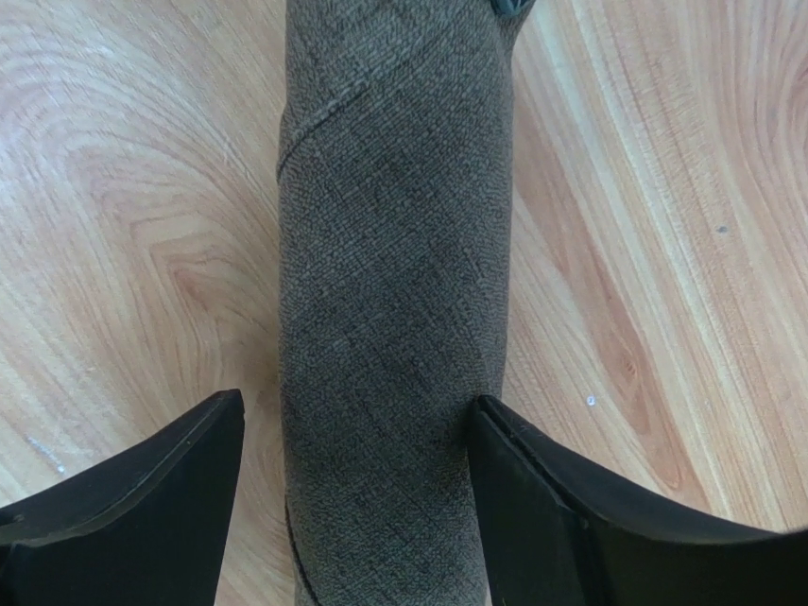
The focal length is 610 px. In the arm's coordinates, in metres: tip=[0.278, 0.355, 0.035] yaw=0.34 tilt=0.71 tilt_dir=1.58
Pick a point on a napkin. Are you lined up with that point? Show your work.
Napkin: at (396, 255)
Spot straight below the gripper: (352, 408)
Offset right in the picture ≈ 0.005 m
Offset up in the picture ≈ 0.038 m
Picture right, in the arm's axes = (cos(yaw), sin(yaw)) = (cos(0.34), sin(0.34)) = (0.943, 0.333)
Picture up, in the arm's axes = (-sin(yaw), cos(yaw)) = (-0.333, 0.943)
Move = offset right × picture right + offset up × picture up = 0.005 × (0.943, 0.333) + 0.038 × (-0.333, 0.943) = (-0.008, 0.037) m
Goal = tip + move = (0.278, 0.355) + (-0.008, 0.037) = (0.270, 0.392) m
Distance to move = √((-0.008)² + 0.037²) = 0.038 m
Lined up (within 0.02 m)? 0.038 ≥ 0.02, so no
